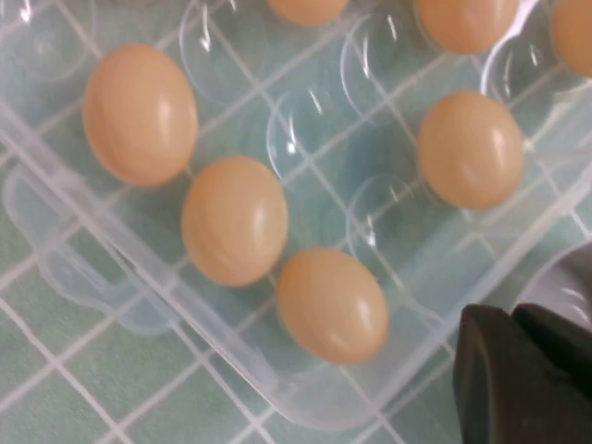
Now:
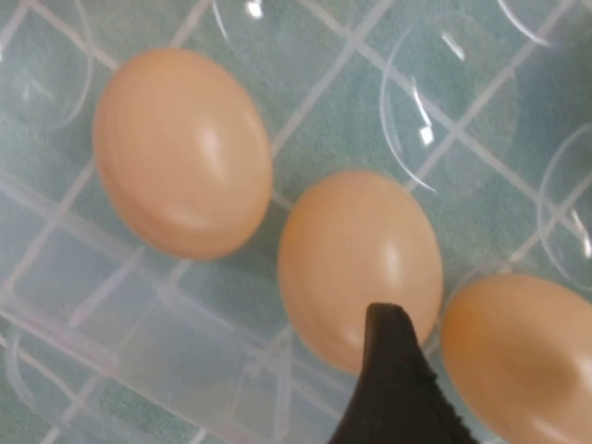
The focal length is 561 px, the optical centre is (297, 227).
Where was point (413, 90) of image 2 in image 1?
[288, 127]
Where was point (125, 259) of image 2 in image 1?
[62, 187]
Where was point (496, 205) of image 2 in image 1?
[324, 212]
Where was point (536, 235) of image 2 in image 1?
[345, 239]
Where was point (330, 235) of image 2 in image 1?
[225, 182]
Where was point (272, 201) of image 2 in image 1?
[184, 172]
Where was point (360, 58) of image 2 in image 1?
[261, 99]
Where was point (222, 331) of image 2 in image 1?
[120, 258]
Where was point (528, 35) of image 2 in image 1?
[360, 115]
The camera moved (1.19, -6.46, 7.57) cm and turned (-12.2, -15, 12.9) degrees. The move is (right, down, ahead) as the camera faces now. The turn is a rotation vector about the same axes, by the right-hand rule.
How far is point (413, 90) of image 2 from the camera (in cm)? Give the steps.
Match in image 1: (288, 127)
Lens distortion: small
With the camera's turn undone = (288, 127) rotated by (12.2, 15, -12.9) degrees = (402, -20)
Disparity in y = -20 - 90 = -110 px
Pixels from centre = -20 - 227 = -247 px
Depth = (focal length * move down - pixels from centre * move ahead) / disparity = (561 * (-6.46) - (-247) * 7.57) / (-110) = (-3624.06 - (-1869.79)) / (-110) = -1754.27 / (-110) = 15.9 cm
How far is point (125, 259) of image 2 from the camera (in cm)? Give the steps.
Match in image 1: (62, 187)
Lens distortion: small
With the camera's turn undone = (62, 187) rotated by (12.2, 15, -12.9) degrees = (200, 107)
Disparity in y = 107 - 259 = -152 px
Pixels from centre = 107 - 227 = -120 px
Depth = (focal length * move down - pixels from centre * move ahead) / disparity = (561 * (-6.46) - (-120) * 7.57) / (-152) = (-3624.06 - (-908.4)) / (-152) = -2715.66 / (-152) = 17.9 cm
